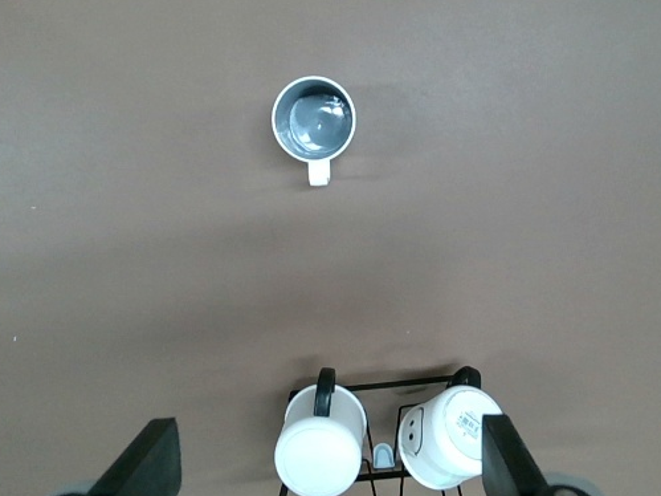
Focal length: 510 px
Q1. Roughly how far is the point at (469, 407) from the point at (635, 284) in the actual scene in cm?
A1. 31.5

Q2. From this vantage point, how far off is the point at (469, 407) in cm?
A2. 44.2

Q3. Give the depth of the point at (635, 284) relative to the camera. In cm, please.
A3. 60.4

